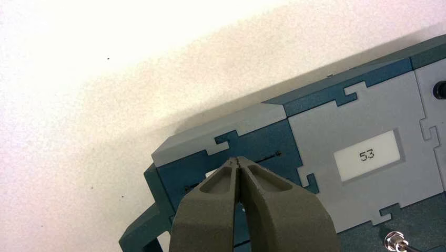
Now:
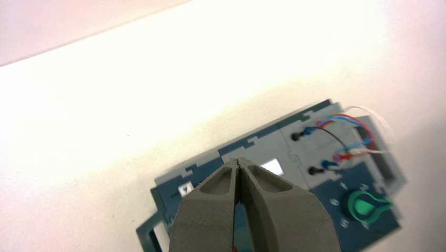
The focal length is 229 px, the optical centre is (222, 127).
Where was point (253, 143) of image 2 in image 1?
[355, 95]
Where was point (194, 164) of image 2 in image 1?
[234, 130]
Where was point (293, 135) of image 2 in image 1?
[440, 86]
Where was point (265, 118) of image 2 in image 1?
[350, 47]
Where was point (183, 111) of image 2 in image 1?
[207, 20]
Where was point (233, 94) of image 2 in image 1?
out of view
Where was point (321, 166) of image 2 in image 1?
out of view
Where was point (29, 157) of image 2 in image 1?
out of view
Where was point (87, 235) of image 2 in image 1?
[54, 212]
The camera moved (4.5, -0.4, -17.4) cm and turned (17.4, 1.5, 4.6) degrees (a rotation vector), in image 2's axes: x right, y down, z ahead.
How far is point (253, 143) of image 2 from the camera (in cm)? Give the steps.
Same point in image 1: (355, 95)
Lens distortion: small
Without the rotation = (355, 95) rotated by (-17.4, -1.5, -4.6) degrees = (347, 155)
Shift in x = 347 - 253 = 94 px
Pixels from centre = 347 - 222 = 125 px
Depth = (focal length × move right - pixels from centre × move ahead) / shift = (229 × 4.5 - 125 × (-17.4)) / 94 = (1030.5 - (-2175)) / 94 = 3205.5 / 94 = 34.1 cm
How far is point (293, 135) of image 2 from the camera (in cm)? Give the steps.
Same point in image 1: (440, 86)
Lens distortion: small
Without the rotation = (440, 86) rotated by (-17.4, -1.5, -4.6) degrees = (424, 140)
Shift in x = 424 - 293 = 131 px
Pixels from centre = 424 - 222 = 202 px
Depth = (focal length × move right - pixels from centre × move ahead) / shift = (229 × 4.5 - 202 × (-17.4)) / 131 = (1030.5 - (-3514.8)) / 131 = 4545.3 / 131 = 34.7 cm
